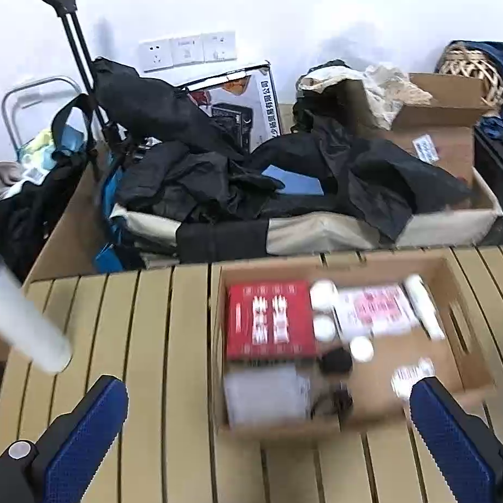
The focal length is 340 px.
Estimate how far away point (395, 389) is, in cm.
37.9
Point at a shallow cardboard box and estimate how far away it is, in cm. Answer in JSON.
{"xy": [467, 327], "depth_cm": 36.9}
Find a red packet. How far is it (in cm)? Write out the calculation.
Location: (270, 314)
Edge pixels: (225, 322), (312, 319)
Span in pixels = √((312 − 225)² + (322 − 319)²) = 87 px
Real span ≈ 10.6 cm
Depth = focal length × real span / span in pixels = 340 × 10.6 / 87 = 41.4 cm
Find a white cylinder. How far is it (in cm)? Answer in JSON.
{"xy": [19, 322], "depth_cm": 32.0}
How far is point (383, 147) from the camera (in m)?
0.454
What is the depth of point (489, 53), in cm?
58.4
